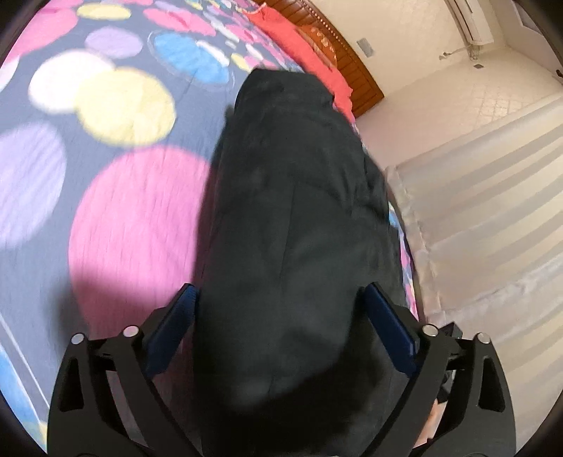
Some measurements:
What's the spatial distance between the spot at pixel (448, 192) and the spot at pixel (246, 379)? [metres] Tell me briefly.

It comes to 1.102 meters.

Where along the depth axis is the spot at pixel (102, 234), counting from the camera? [metres] Tell me briefly.

Around 0.092 meters.

Assess if the spot at pixel (448, 192) is at a larger distance from the camera than the spot at pixel (246, 379). (Y/N)

Y

whether the spot at pixel (178, 363) is farther from the viewer than the spot at pixel (389, 68)
(Y/N)

N

Seen from the camera, which is farther off, the spot at pixel (238, 161) or the spot at pixel (258, 335)? Tell me briefly.

Probably the spot at pixel (238, 161).

What's the 3D distance the spot at pixel (389, 68) to the spot at pixel (258, 335)? [metres] Tell me briefly.

Best guess: 2.047 meters.

